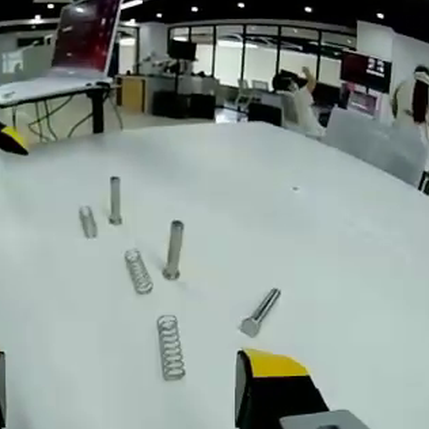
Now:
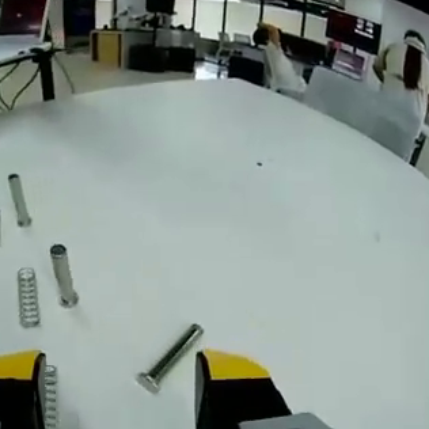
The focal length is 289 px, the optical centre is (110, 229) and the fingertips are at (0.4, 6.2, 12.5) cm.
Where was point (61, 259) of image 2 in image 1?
[178, 233]
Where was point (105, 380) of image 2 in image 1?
[215, 328]
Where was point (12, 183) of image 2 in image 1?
[113, 185]
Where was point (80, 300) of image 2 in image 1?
[181, 275]
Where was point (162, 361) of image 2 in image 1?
[258, 311]
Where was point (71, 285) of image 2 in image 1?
[177, 261]
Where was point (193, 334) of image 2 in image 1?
[274, 295]
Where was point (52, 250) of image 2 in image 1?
[172, 224]
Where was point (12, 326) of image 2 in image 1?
[126, 294]
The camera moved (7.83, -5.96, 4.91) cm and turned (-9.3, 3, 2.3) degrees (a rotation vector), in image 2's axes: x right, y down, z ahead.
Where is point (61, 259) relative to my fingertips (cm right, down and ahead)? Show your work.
Match in image 1: (178, 233)
Lens distortion: small
Corrected for the turn = (178, 233) rotated by (9.3, -3, -2.3) degrees = (162, 184)
Shift in x = 162 - 61 = 101 px
Pixels from centre = 162 - 110 = 52 px
Depth = (focal length · move right - pixels from centre · move ahead) / shift = (289 · 7.83 - 52 · 4.91) / 101 = (2262.87 - 255.32) / 101 = 2007.55 / 101 = 19.9 cm
Right of the camera = (x - centre x) · depth / focal length = (61 - 110) · 19.9 / 289 = -3.4 cm
Down from the camera = (y - centre y) · depth / focal length = (259 - 229) · 19.9 / 289 = 2.1 cm
From the fingertips = (right, down, depth) - fingertips = (-3.4, 2.1, 19.9) - (0.4, 6.2, 12.5) = (-3.8, -4.1, 7.4) cm
If I closed now, would that point be between the fingertips? no
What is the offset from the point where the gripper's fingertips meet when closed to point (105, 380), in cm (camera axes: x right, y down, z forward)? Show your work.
Match in image 1: (215, 328)
Lens distortion: noticeable, but triangulation still works here
Corrected for the turn = (215, 328) rotated by (9.3, -3, -2.3) degrees = (197, 273)
Shift in y = 273 - 380 = -107 px
Pixels from centre = 273 - 229 = 44 px
Depth = (focal length · move down - pixels from centre · move ahead) / shift = (289 · (-5.96) - 44 · 4.91) / (-107) = (-1722.44 - 216.04) / (-107) = -1938.48 / (-107) = 18.1 cm
Right of the camera ≈ -0.3 cm
Down from the camera ≈ 10.5 cm
From the fingertips = (right, down, depth) - fingertips = (-0.3, 10.5, 18.1) - (0.4, 6.2, 12.5) = (-0.7, 4.3, 5.6) cm
If I closed now, would that point be between the fingertips? no
